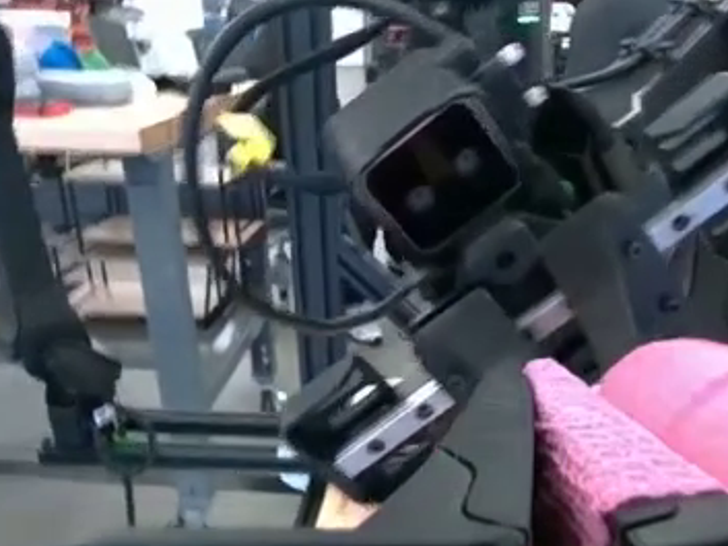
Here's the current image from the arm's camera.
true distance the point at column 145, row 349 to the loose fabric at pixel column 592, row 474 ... 178.3 cm
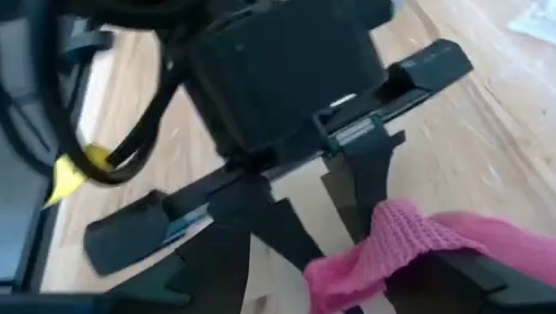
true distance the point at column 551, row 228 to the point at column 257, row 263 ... 16.3 cm
